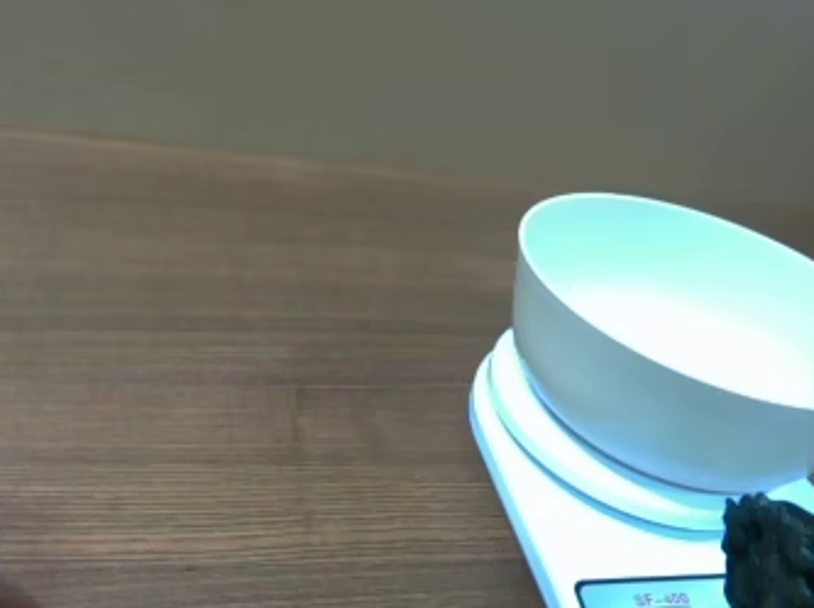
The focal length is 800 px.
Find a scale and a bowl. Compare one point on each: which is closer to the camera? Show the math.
Scale: at (617, 531), depth: about 31.0 cm
Bowl: at (695, 347), depth: about 40.0 cm
Depths: 31.0 < 40.0
Closer: scale
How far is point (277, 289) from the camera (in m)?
0.457
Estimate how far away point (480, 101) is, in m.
0.635
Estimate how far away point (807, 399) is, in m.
0.356
